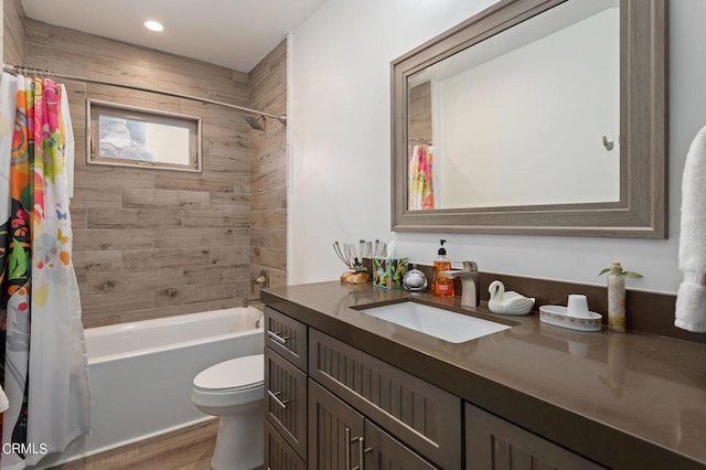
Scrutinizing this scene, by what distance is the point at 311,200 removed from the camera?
2.48 metres

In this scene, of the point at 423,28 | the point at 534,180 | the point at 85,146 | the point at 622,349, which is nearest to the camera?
the point at 622,349

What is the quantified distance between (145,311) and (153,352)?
86cm

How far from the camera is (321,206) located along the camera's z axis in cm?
237

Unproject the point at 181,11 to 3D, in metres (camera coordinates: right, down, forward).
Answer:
(-1.15, -1.49, 2.42)

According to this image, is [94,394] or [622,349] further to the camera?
[94,394]

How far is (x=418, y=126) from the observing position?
1.64 meters

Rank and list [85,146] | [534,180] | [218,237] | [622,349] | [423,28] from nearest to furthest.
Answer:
[622,349] < [534,180] < [423,28] < [85,146] < [218,237]

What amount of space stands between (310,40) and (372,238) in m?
1.52

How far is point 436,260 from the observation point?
1.45 m

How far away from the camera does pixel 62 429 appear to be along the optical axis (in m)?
1.78

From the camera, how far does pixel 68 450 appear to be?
1961 mm

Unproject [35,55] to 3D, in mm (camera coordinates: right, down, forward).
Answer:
(-2203, -1245, 2512)

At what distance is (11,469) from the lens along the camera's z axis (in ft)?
5.37

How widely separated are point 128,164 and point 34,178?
115cm

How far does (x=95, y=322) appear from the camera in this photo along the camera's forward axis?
271 cm

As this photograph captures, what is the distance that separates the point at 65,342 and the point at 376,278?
5.13ft

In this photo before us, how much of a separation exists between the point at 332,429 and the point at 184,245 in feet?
8.16

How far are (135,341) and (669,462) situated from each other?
3043 mm

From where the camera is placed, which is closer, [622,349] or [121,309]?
[622,349]

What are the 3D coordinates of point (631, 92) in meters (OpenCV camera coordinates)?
(0.76, -0.39, 0.99)

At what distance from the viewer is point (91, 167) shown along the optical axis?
8.87 ft

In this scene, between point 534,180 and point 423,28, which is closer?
point 534,180
